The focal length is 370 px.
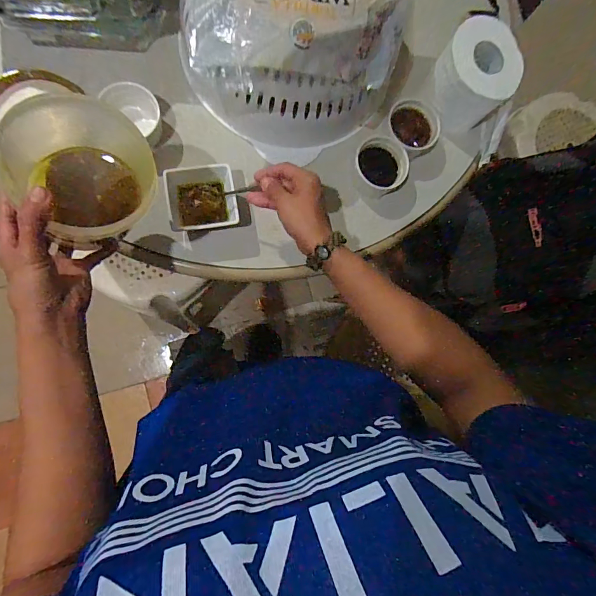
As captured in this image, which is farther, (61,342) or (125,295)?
(125,295)

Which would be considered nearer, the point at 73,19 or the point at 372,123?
the point at 73,19

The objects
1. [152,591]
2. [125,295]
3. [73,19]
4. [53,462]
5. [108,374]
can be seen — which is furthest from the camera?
[108,374]

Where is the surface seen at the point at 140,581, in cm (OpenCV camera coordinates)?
(-7.2, 12.9, 17.0)

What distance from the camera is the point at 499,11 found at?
1.995ft

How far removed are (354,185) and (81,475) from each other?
47.7 centimetres

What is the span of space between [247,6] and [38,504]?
0.492 meters

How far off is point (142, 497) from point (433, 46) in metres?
0.716

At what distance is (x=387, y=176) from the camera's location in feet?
1.766

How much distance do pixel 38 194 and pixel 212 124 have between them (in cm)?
30.8

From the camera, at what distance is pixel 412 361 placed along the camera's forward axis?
37.4 centimetres

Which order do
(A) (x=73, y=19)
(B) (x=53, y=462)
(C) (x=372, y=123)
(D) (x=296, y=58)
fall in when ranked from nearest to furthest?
(B) (x=53, y=462) < (D) (x=296, y=58) < (A) (x=73, y=19) < (C) (x=372, y=123)

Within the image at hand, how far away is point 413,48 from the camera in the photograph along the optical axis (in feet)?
1.965

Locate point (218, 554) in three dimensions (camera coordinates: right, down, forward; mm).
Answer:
(-37, 119, 174)

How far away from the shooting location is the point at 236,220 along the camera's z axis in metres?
0.488

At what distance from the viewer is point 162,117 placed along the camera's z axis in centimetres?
52.1

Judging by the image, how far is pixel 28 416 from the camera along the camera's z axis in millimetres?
299

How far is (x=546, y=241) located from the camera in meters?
0.545

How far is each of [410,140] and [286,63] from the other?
225mm

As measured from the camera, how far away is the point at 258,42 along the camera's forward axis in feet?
1.293

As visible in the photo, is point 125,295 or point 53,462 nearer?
point 53,462

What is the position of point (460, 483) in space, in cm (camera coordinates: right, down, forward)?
(8.9, 10.1, 20.3)

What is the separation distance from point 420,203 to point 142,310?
1.856 feet
